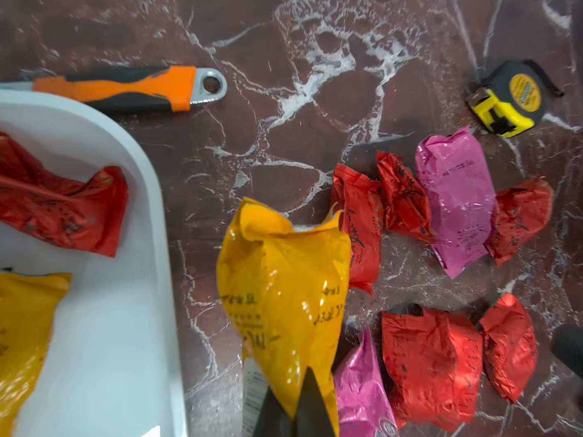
Operator: How far is the point at 32,407 from me, looking through this camera? (Unit: inches)
Robot: 6.1 inches
Operator: Guess how far the point at 526,284 is from the lens. (Unit: inches)
Robot: 12.6 inches
Operator: Depth order question: does the point at 47,82 come after the point at 283,366 going away from the camera?
Robot: yes
Operator: From the camera, how far is the point at 153,52? (Unit: inches)
Robot: 7.9 inches
Operator: What's the difference between how far the point at 31,170 is and how far the point at 255,410 is from the camera? (Unit: inches)
Robot: 2.5 inches
